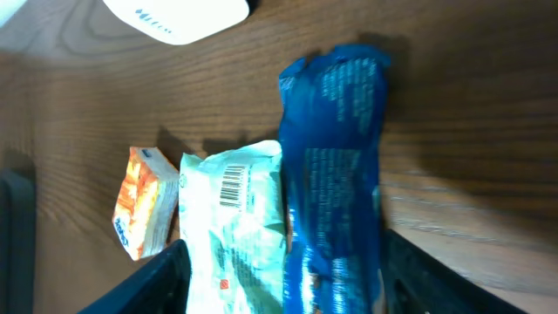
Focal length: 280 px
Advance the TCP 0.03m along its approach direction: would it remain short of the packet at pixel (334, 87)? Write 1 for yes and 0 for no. 1
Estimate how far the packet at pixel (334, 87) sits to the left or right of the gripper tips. Right by 0.023m
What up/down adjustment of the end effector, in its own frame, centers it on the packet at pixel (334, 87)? Up by 0.049m
